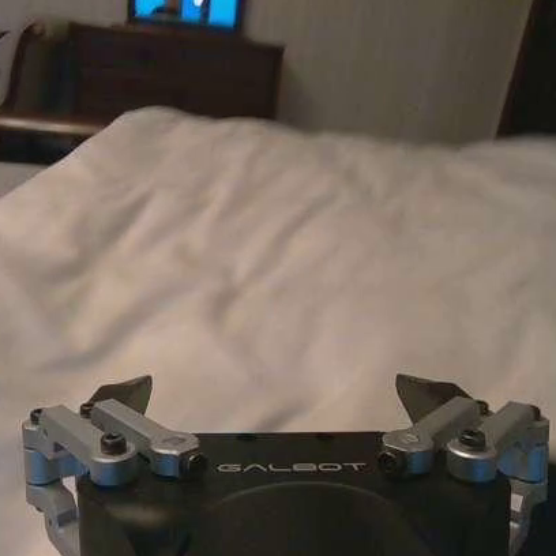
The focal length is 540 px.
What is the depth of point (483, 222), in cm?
82.3
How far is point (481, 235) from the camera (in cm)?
76.7
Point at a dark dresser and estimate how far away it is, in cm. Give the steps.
Position in the image: (127, 68)
Edge pixels: (73, 71), (278, 82)
Span in pixels = sqrt((278 - 73)^2 + (82 - 71)^2) = 205 px
Actual span: about 112.4 cm
Distance from the camera = focal length * actual span / span in pixels = 540 * 112.4 / 205 = 296.1 cm
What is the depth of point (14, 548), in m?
0.24
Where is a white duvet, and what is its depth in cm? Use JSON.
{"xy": [269, 269], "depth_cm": 57.3}
